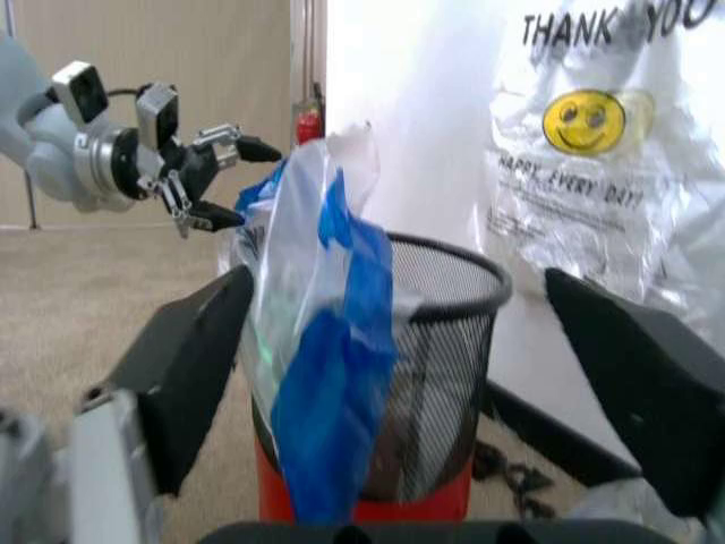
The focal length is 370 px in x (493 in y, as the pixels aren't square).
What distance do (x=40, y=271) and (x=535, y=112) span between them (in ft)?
5.19

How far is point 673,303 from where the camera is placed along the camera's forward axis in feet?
1.07

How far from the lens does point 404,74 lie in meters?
0.77

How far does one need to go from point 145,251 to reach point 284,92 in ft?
3.64

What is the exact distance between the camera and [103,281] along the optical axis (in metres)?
1.22

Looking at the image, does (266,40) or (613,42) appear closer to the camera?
(613,42)

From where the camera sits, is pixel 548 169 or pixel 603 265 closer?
pixel 603 265

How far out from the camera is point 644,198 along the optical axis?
1.208 feet

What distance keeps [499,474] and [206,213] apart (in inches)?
18.60

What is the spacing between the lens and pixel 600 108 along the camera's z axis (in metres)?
0.43

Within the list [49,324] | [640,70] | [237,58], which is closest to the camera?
[640,70]

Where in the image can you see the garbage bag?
(327, 373)

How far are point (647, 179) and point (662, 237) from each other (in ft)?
0.17

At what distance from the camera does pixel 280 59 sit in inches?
85.62

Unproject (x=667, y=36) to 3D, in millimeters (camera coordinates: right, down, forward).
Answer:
(307, -178, 364)

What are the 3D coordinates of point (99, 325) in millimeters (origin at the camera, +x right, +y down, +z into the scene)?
(-670, 98, 932)

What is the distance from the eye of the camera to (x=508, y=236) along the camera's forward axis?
1.750 feet

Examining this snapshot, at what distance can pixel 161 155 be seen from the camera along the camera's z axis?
40.8cm
